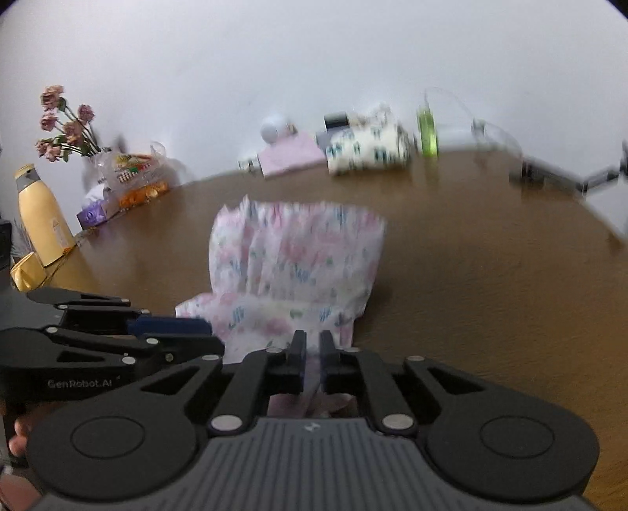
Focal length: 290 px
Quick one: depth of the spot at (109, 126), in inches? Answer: 32 inches.
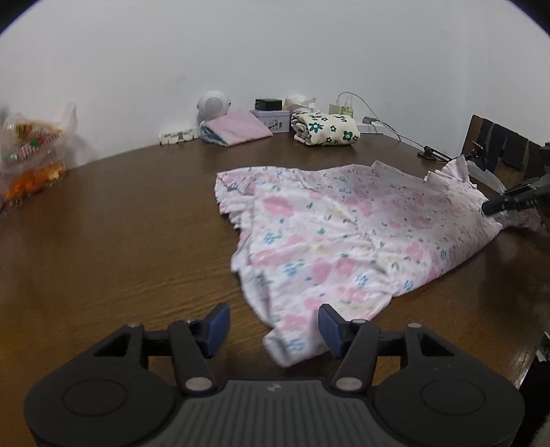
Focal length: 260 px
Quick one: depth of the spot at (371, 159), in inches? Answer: 20 inches.
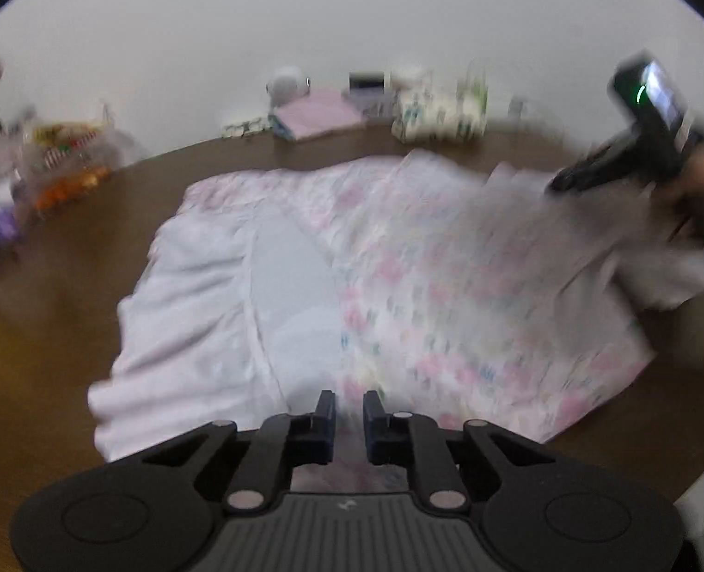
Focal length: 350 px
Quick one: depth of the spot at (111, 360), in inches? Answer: 8 inches.
